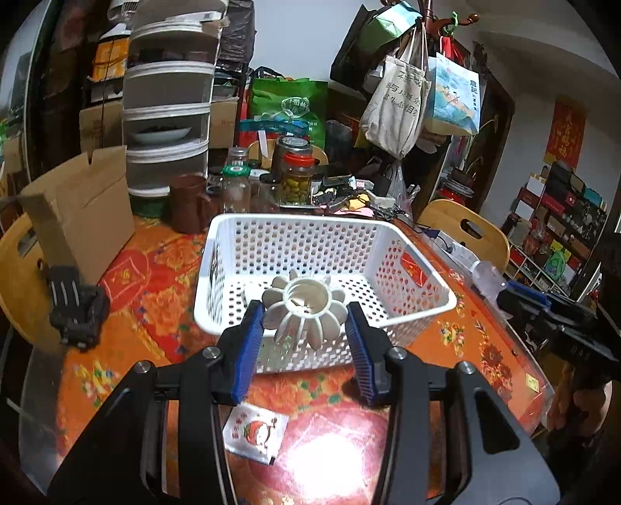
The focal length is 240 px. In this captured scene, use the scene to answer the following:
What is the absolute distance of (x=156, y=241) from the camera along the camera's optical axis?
447 mm

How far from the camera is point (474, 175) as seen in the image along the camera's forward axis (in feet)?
6.013

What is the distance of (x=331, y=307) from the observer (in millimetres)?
113

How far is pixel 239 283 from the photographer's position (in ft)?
1.279

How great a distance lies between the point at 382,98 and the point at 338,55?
0.824 feet

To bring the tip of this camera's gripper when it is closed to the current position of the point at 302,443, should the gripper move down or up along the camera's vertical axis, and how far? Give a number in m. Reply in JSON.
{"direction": "down", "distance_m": 0.191}

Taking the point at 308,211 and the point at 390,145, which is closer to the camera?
the point at 308,211

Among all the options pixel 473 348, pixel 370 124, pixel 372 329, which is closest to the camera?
pixel 372 329

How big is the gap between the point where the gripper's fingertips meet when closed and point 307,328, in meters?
0.026

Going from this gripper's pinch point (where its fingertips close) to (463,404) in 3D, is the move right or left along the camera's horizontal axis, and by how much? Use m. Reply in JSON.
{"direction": "right", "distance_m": 0.048}

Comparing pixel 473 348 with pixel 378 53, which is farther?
pixel 378 53

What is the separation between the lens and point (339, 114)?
1190 mm

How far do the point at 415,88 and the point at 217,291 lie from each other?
36.44 inches

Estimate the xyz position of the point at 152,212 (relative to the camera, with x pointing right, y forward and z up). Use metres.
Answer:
(-0.383, 0.509, 0.084)

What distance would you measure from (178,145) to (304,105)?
70.7 cm

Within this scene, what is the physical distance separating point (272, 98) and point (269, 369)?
1.094m

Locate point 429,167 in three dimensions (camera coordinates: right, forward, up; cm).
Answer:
(64.7, 107.5, 40.9)

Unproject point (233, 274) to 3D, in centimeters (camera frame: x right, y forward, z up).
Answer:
(-12.1, 39.1, -4.8)

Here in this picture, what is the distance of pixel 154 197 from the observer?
0.486 m

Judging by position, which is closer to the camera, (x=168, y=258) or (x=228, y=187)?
(x=168, y=258)

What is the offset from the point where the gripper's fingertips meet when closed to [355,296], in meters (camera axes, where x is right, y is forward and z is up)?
(0.090, 0.278, -0.054)

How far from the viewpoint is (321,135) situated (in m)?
1.101

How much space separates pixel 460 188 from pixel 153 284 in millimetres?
2352

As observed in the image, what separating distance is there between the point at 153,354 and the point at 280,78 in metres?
1.149

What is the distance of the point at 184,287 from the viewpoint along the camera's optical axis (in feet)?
1.206

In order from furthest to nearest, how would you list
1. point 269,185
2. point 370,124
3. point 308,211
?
point 370,124 > point 308,211 > point 269,185

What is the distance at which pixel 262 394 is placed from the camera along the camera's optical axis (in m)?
0.251
